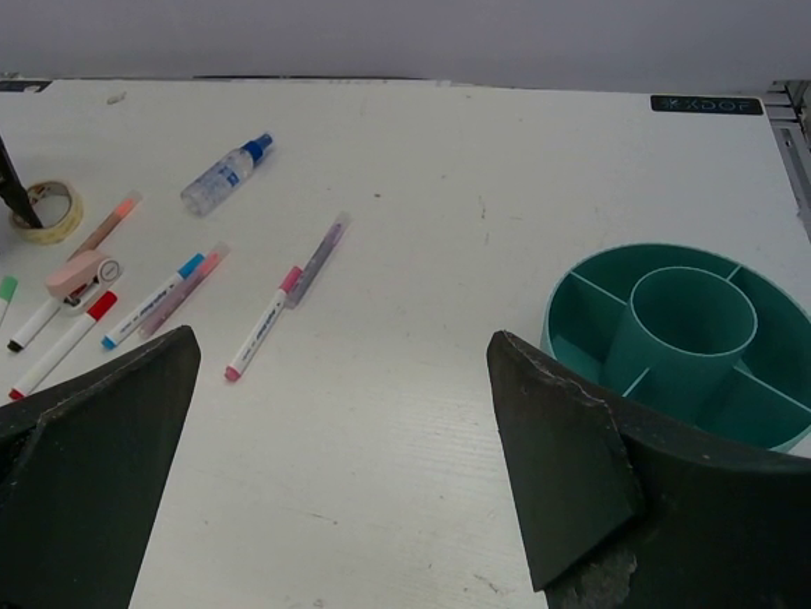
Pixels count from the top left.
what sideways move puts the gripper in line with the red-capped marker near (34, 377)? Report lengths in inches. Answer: left 11.1
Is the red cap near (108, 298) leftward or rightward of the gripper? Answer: left
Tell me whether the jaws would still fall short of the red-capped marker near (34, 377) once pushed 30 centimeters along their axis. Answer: no
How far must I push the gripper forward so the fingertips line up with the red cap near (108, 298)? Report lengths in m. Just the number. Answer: 0.234
